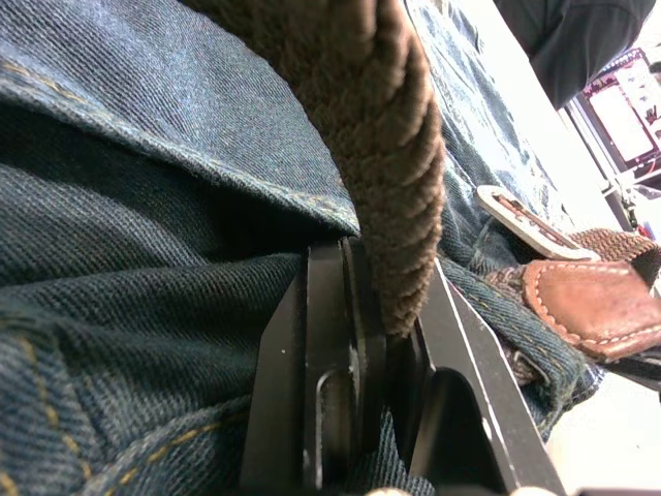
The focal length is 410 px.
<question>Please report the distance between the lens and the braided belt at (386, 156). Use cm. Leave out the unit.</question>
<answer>5.3</answer>
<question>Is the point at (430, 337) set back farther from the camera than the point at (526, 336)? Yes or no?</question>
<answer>No.</answer>
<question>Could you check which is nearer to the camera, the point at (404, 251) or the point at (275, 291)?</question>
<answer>point at (404, 251)</answer>
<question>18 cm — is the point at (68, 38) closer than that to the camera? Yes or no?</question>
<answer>Yes.</answer>
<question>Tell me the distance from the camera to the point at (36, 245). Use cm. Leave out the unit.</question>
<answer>6.4</answer>
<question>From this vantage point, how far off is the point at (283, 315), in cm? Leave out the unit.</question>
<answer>6.8</answer>
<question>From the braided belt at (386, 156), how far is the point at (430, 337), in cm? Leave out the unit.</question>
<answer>2.7</answer>
